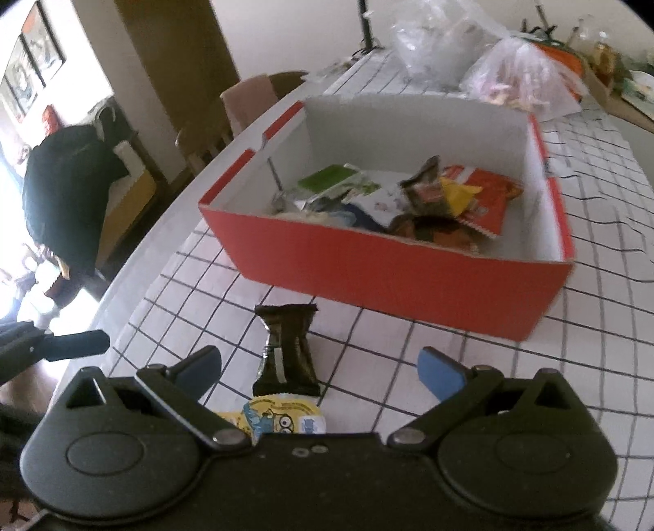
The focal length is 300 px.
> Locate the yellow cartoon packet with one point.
282,418
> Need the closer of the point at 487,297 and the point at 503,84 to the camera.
the point at 487,297
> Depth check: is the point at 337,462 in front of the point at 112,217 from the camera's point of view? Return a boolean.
true
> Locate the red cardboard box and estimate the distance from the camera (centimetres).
393,270, 19.5 cm
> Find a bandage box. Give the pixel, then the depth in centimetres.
not in the image
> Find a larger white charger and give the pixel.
larger white charger not found
